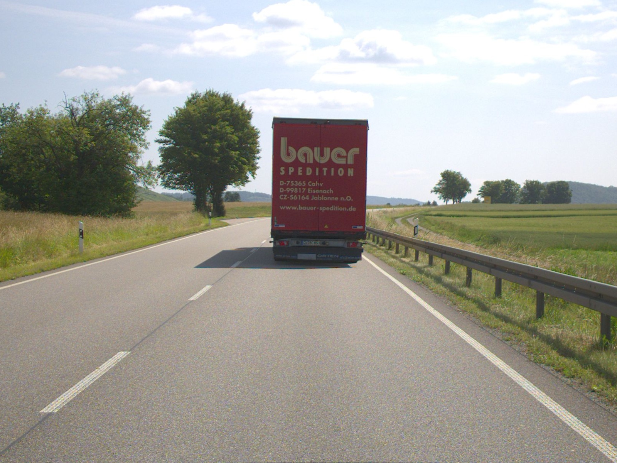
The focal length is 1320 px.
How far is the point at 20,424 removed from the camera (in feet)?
30.4

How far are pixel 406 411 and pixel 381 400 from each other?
0.54 meters

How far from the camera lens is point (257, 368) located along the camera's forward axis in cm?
1265

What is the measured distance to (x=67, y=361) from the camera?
42.7 ft

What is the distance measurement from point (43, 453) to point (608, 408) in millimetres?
4471

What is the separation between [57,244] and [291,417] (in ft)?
105

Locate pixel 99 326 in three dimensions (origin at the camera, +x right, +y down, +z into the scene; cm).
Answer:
(-263, 119, 1669)

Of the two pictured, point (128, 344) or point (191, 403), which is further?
point (128, 344)

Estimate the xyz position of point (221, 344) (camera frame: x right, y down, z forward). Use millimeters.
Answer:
(-964, 1247, 14646)

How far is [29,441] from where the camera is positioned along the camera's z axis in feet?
28.4

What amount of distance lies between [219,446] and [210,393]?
2.63m

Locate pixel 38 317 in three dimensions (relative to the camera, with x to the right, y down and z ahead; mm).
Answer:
(-3670, 1166, 18039)

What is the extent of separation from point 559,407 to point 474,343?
4894mm

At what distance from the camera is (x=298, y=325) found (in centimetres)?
1719

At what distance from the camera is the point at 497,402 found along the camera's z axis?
10454mm

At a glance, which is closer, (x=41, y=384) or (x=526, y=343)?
(x=41, y=384)

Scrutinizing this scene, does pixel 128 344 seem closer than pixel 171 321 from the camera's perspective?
Yes

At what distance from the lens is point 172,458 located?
8100mm

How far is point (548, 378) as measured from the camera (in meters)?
12.1

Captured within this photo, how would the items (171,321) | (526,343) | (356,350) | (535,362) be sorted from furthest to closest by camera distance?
(171,321), (526,343), (356,350), (535,362)

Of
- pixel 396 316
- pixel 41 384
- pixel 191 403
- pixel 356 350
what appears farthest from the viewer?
pixel 396 316

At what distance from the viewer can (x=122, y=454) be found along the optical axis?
8138 millimetres

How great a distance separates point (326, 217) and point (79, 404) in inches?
964
